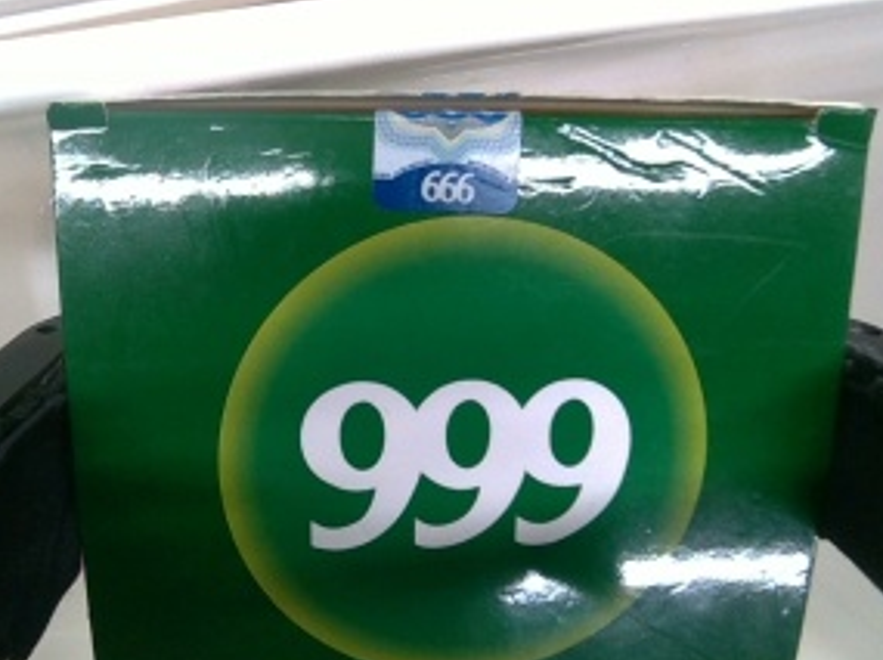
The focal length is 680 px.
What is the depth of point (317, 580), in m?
0.077
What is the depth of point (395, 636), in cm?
7.8
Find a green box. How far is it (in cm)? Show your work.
Location: (456, 370)
Edge pixels: (72, 395), (834, 395)
Size in the image = 834 - 72 = 762 px
True size: about 8.6 cm
Distance from the camera = focal length * true size / size in the image = 680 * 8.6 / 762 = 7.7 cm
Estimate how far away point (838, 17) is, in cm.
21.3
